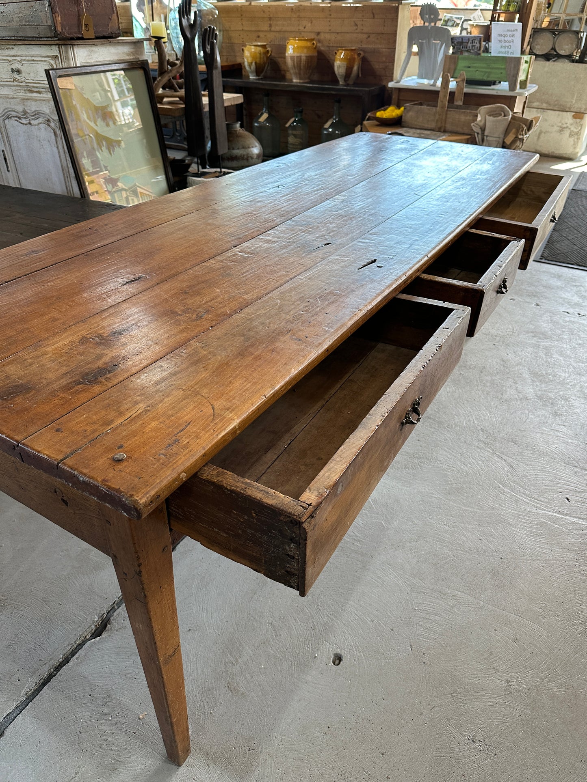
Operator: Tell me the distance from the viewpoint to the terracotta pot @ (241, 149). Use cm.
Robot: 446.3 centimeters
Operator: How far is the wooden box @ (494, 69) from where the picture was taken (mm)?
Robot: 4658 millimeters
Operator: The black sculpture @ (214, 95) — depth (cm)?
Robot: 399.9 centimeters
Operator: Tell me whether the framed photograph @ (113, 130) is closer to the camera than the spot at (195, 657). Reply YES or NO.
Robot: NO
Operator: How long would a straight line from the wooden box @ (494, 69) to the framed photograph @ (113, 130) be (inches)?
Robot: 94.4 inches
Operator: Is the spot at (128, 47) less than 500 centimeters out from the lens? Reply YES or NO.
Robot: YES
